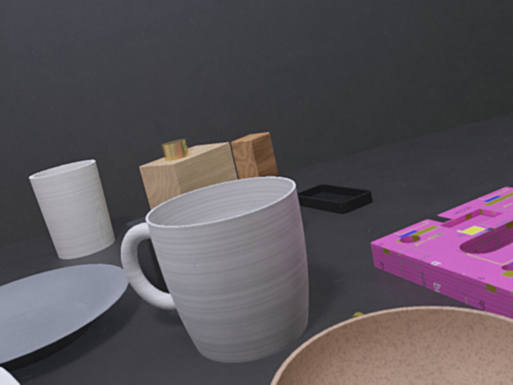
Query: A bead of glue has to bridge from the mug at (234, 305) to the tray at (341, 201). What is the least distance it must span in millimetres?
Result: 167
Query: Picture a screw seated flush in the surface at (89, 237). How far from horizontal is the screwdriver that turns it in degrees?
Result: 2
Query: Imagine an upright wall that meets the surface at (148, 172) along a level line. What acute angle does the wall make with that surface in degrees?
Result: 0
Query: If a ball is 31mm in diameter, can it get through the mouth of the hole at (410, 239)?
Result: no
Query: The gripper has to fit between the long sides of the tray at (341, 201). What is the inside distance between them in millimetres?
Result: 37
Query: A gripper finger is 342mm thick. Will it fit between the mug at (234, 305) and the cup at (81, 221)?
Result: no
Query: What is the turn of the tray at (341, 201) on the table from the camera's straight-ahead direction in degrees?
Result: 29
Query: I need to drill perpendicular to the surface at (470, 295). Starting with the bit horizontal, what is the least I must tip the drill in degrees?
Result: 0
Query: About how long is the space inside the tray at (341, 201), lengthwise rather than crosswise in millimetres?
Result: 77
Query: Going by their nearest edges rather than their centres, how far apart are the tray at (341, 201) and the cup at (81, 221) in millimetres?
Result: 205
